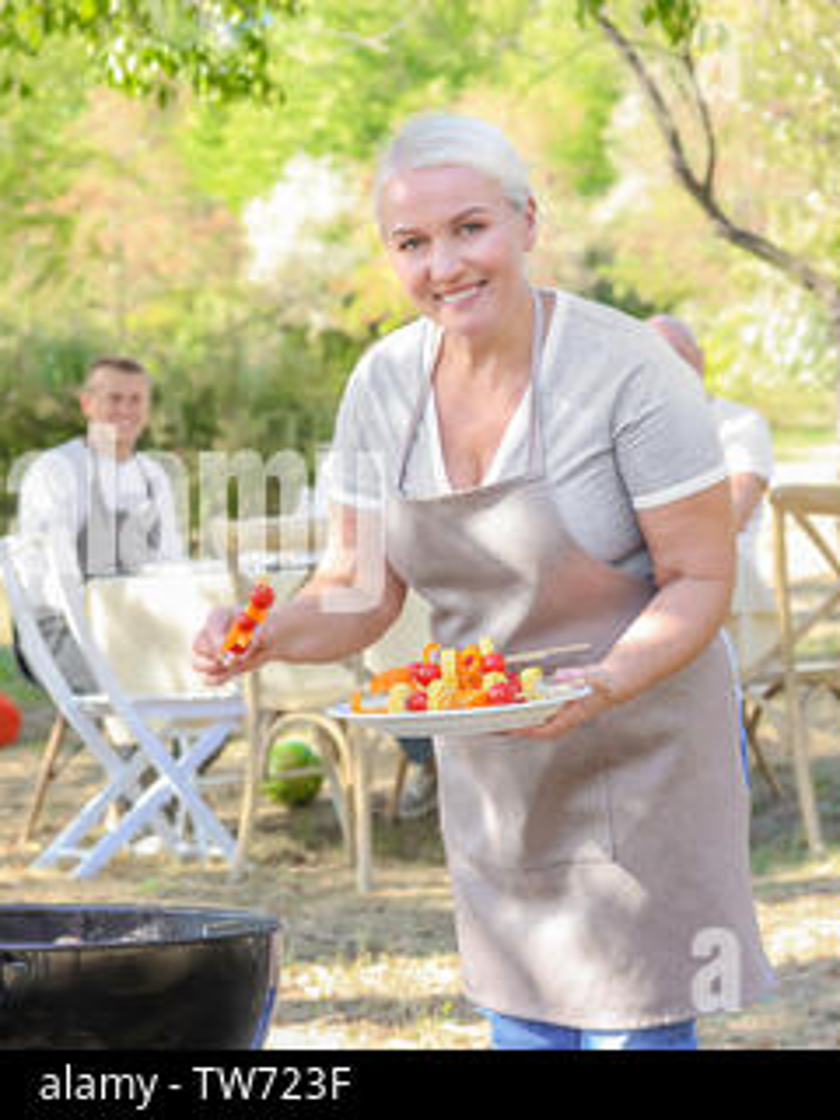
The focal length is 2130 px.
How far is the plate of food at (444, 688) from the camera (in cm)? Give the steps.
Edge pixels: (328, 711), (589, 693)
Actual size ≈ 30.2 cm
Size in the image = √((589 - 328)² + (711 - 693)²) = 262 px
Distance from the camera = focal length × actual size / size in the image = 2130 × 30.2 / 262 = 245.5 cm
